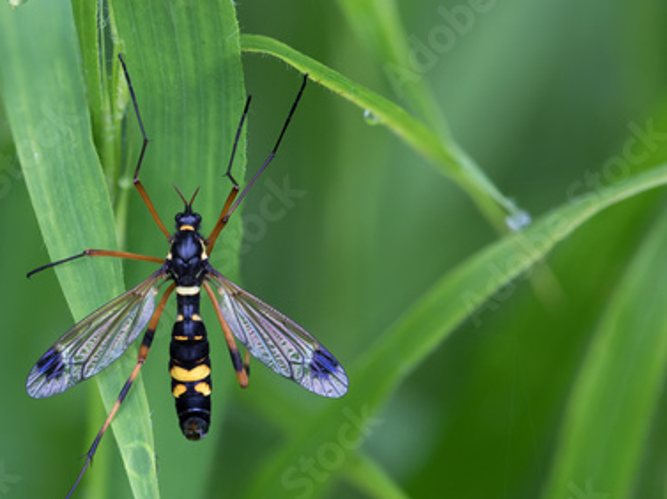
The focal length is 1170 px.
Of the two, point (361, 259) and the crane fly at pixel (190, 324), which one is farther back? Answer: point (361, 259)
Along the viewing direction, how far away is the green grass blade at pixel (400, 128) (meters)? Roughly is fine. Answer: 0.09
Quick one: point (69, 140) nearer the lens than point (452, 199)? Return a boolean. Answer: true
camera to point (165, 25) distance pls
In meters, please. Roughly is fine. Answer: 0.08
